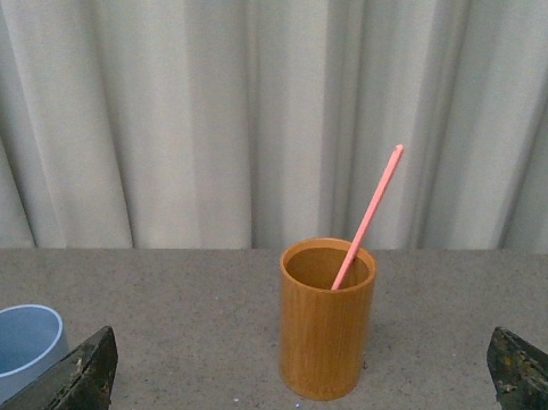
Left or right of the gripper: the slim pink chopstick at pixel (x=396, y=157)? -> right
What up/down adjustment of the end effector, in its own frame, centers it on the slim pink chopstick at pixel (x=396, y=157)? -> down by 0.066 m
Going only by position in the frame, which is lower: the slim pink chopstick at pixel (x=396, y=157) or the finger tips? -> the finger tips
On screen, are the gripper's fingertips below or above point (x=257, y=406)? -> above
